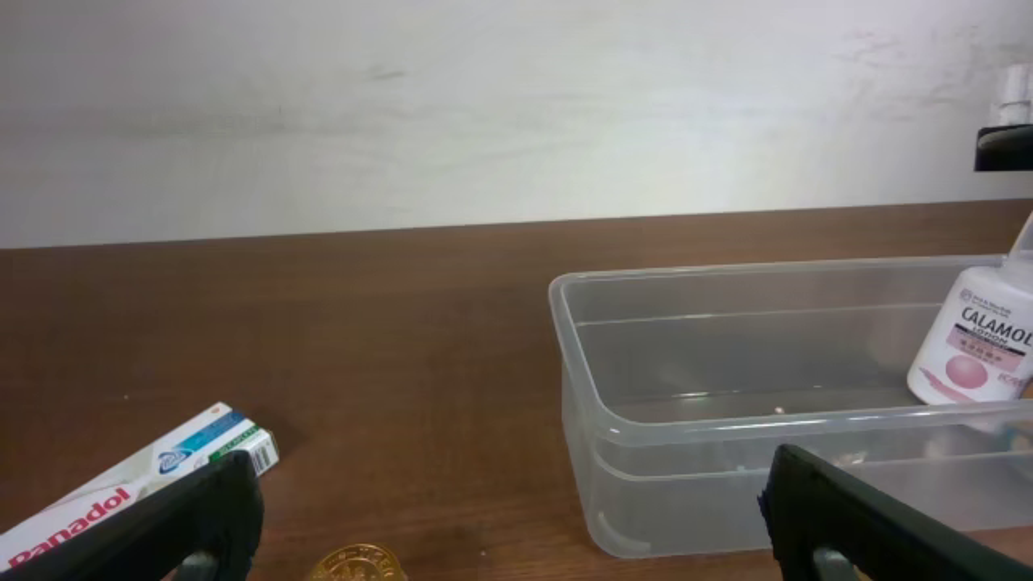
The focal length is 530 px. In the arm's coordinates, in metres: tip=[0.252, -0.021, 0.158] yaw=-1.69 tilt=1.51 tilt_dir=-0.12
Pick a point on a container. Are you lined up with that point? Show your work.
Container: at (733, 360)
Spot straight below the gripper: below the image
Offset right in the image ≈ 0.143 m
Offset up in the image ≈ 0.215 m
Image right, in the arm's axes = (cos(yaw), sin(yaw)) = (cos(-1.69), sin(-1.69)) = (-0.119, -0.993)
Image up, in the arm's axes = (-sin(yaw), cos(yaw)) = (0.993, -0.119)
Move = offset right × image right + offset up × image up = 0.143 × (-0.119, -0.993) + 0.215 × (0.993, -0.119) = (0.196, -0.168) m
New position = tip + move = (0.252, -0.021) + (0.196, -0.168) = (0.448, -0.189) m
Length of the move = √(0.196² + (-0.168)²) = 0.258 m
Lined up (within 0.02 m)? 0.258 ≥ 0.02, so no
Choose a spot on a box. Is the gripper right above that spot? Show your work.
Box: at (220, 433)
Spot straight below the gripper: below the image
Offset right in the image ≈ -0.172 m
Offset up in the image ≈ 0.155 m
Image right, in the arm's axes = (cos(yaw), sin(yaw)) = (cos(-1.69), sin(-1.69)) = (-0.119, -0.993)
Image up, in the arm's axes = (-sin(yaw), cos(yaw)) = (0.993, -0.119)
Move = offset right × image right + offset up × image up = -0.172 × (-0.119, -0.993) + 0.155 × (0.993, -0.119) = (0.174, 0.152) m
New position = tip + move = (0.252, -0.021) + (0.174, 0.152) = (0.426, 0.131) m
Length of the move = √(0.174² + 0.152²) = 0.231 m
Lined up (within 0.02 m)? 0.231 ≥ 0.02, so no
